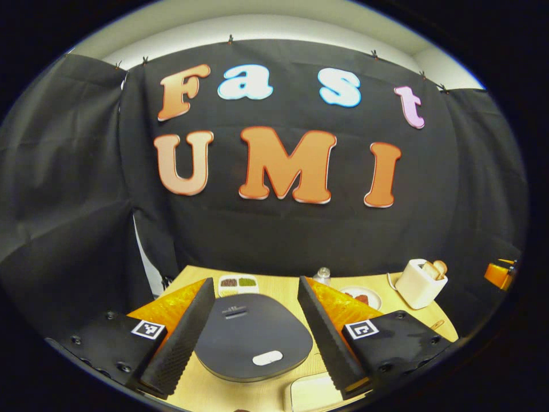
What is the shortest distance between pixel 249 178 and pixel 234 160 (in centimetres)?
10.2

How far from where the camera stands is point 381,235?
0.740 meters

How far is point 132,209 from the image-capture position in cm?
80.5

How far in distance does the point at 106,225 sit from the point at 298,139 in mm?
978

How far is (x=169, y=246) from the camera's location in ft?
3.160

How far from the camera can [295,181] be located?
703 millimetres

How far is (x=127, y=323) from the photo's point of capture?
2.02 inches

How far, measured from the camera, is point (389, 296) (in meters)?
0.576

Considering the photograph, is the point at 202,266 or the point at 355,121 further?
the point at 202,266

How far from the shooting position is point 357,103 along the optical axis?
60.0 cm

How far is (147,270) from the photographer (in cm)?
92.9

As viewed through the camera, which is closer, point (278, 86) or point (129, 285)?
point (278, 86)

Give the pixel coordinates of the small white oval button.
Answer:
(267, 358)

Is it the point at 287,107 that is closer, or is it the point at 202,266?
the point at 287,107

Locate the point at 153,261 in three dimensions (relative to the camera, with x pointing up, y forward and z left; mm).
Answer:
(-401, 924, 755)

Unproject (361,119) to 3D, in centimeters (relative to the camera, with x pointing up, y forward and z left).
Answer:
(40.1, 61.8, -36.9)

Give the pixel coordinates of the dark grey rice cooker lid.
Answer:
[253,337]

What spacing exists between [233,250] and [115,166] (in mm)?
804

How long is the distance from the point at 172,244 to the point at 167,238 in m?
0.050
